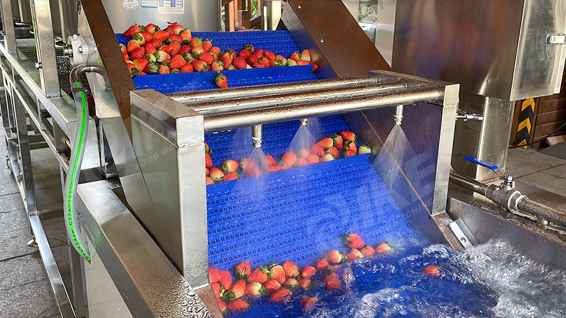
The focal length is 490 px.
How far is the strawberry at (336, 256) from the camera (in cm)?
135.9
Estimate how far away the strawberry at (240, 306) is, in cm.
117.9
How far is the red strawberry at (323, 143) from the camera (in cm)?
157.6
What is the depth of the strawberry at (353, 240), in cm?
140.1
